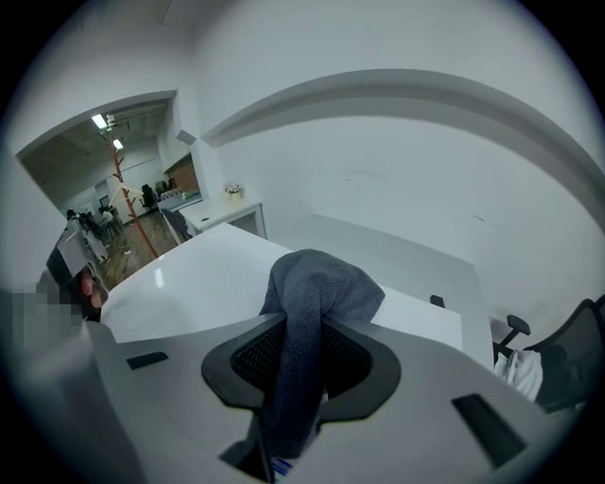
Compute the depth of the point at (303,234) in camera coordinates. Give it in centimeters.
74.9 cm

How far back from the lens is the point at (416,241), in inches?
24.7 in

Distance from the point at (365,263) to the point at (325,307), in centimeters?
50.1 cm

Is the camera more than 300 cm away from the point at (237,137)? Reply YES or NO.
NO

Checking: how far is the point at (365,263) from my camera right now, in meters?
0.543 m

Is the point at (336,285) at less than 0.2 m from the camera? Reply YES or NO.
YES

